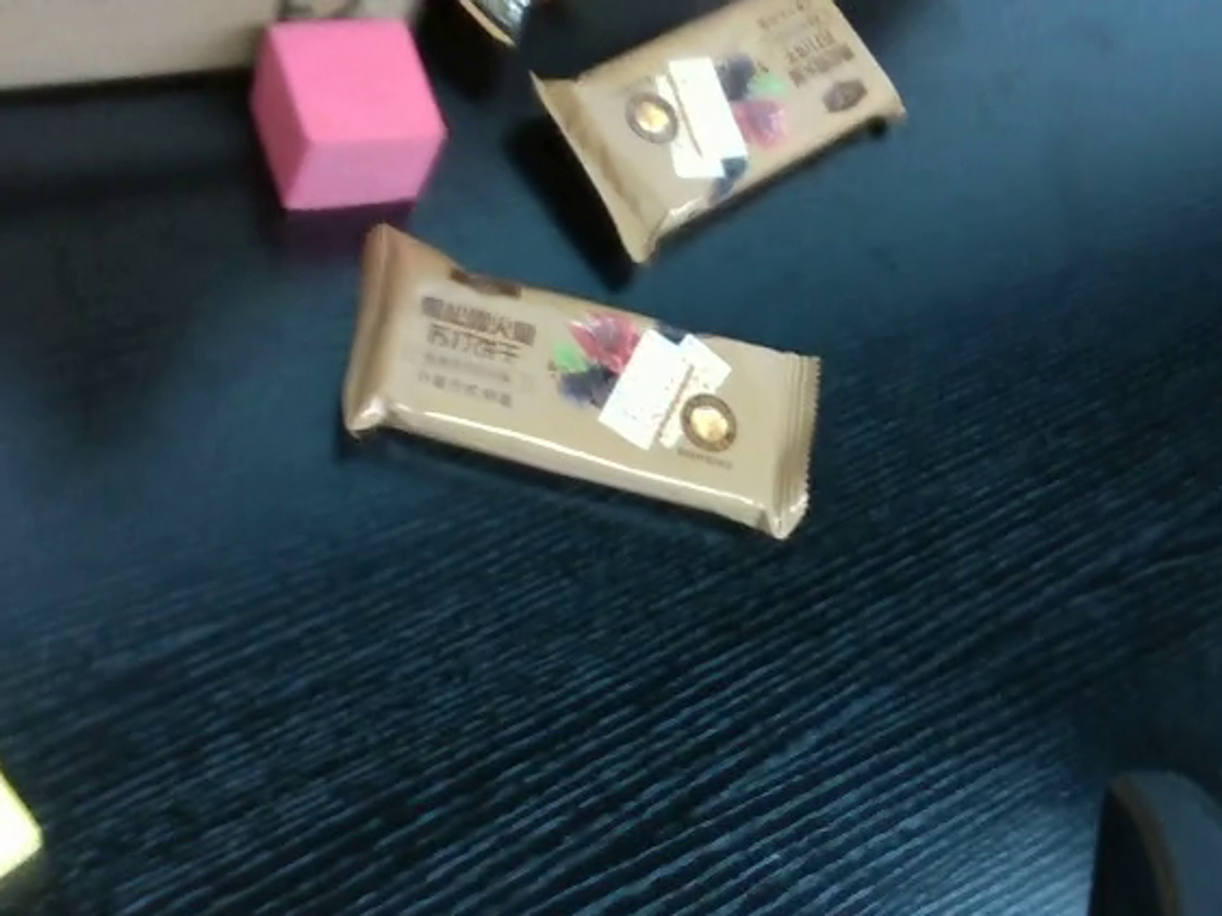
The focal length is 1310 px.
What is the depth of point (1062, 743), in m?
0.417
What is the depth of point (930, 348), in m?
0.451
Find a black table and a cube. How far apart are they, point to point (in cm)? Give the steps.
Black table: at (654, 760), depth ≈ 36.3 cm
Cube: at (344, 111), depth ≈ 36.3 cm
Difference in the image plane ≈ 19.8 cm
Depth difference = 36.3 - 36.3 = 0.0 cm
Straight-line distance = √(difference in the image plane² + depth difference²) = √(19.8² + 0.0²) = 19.8 cm
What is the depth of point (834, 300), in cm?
44.3
